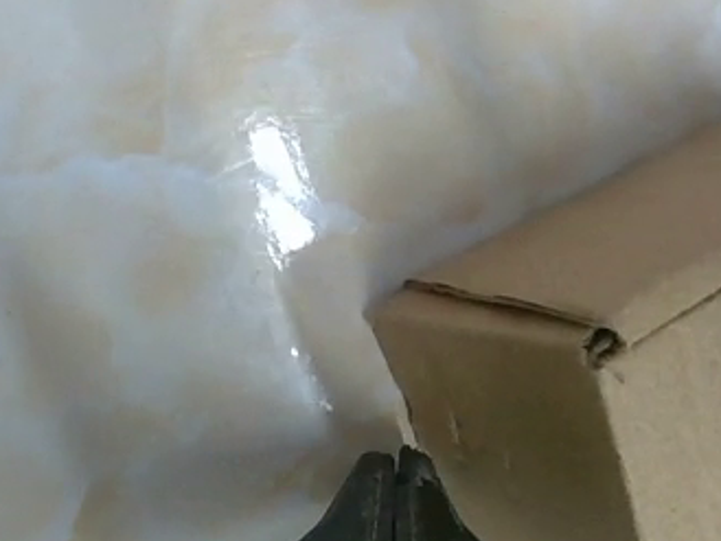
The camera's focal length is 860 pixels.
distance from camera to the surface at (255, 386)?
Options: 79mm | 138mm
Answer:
138mm
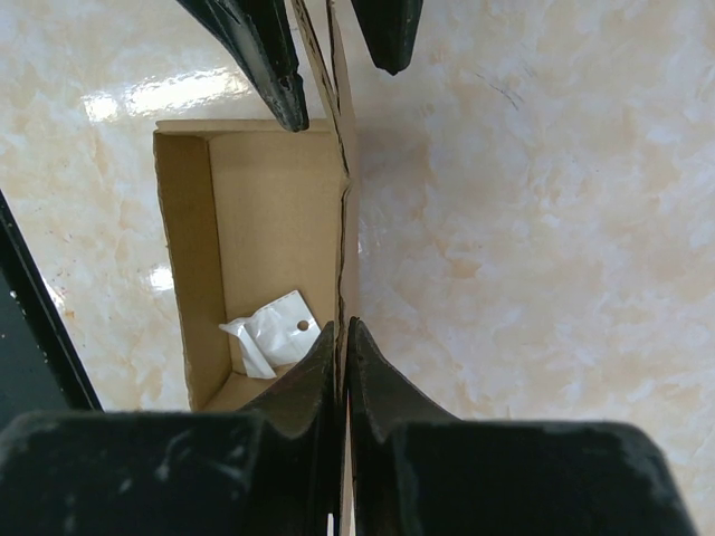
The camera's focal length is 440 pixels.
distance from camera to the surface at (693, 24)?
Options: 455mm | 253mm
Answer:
253mm
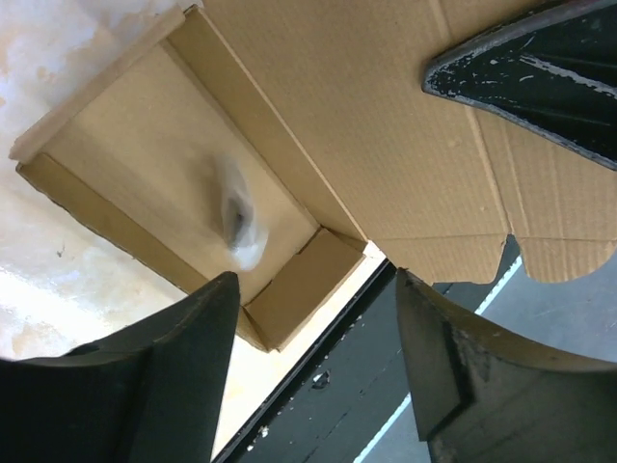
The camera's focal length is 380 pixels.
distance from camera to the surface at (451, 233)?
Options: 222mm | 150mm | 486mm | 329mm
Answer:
222mm
